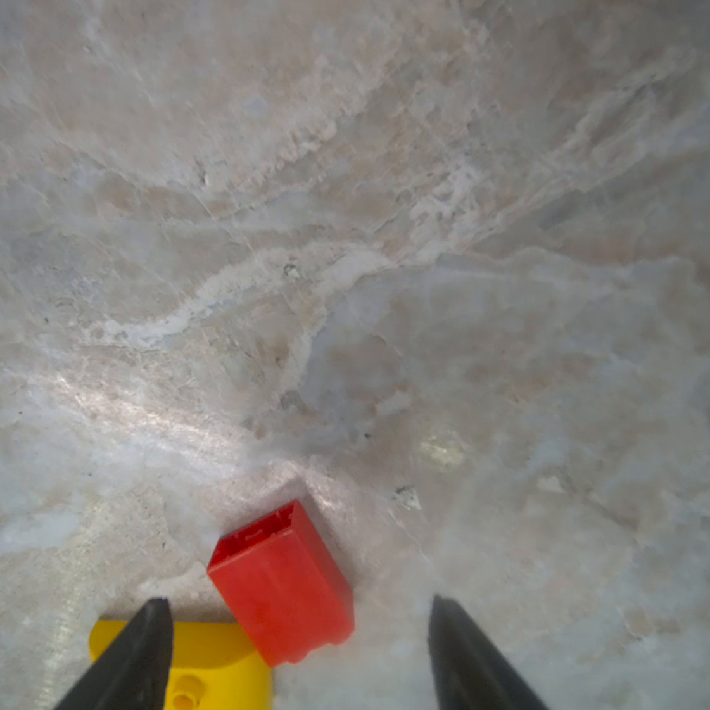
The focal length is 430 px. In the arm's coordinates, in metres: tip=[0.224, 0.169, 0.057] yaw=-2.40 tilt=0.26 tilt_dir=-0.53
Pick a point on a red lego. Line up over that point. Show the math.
Red lego: pixel (275, 574)
Where the gripper would land: (305, 541)
Error right in the picture ≈ -0.009 m
Error up in the picture ≈ -0.010 m
Picture right, in the arm's axes = (cos(yaw), sin(yaw)) = (cos(-2.40), sin(-2.40)) = (-0.737, -0.675)
Picture up, in the arm's axes = (-sin(yaw), cos(yaw)) = (0.675, -0.737)
Move = error right × picture right + error up × picture up = -0.009 × (-0.737, -0.675) + (-0.010) × (0.675, -0.737) = (0.000, 0.013) m
New position = tip + move = (0.224, 0.169) + (0.000, 0.013) = (0.224, 0.182) m
Distance to move = √(0.000² + 0.013²) = 0.013 m
Lined up to begin with (within 0.02 m)? 0.013 < 0.02, so yes
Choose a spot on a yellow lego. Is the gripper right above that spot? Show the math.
Yellow lego: pixel (220, 682)
Where the gripper would land: (305, 541)
Error right in the picture ≈ -0.027 m
Error up in the picture ≈ -0.046 m
Picture right, in the arm's axes = (cos(yaw), sin(yaw)) = (cos(-2.40), sin(-2.40)) = (-0.737, -0.675)
Picture up, in the arm's axes = (-sin(yaw), cos(yaw)) = (0.675, -0.737)
Move = error right × picture right + error up × picture up = -0.027 × (-0.737, -0.675) + (-0.046) × (0.675, -0.737) = (-0.011, 0.052) m
New position = tip + move = (0.224, 0.169) + (-0.011, 0.052) = (0.213, 0.221) m
Distance to move = √((-0.011)² + 0.052²) = 0.053 m
Lined up (within 0.02 m)? 0.053 ≥ 0.02, so no
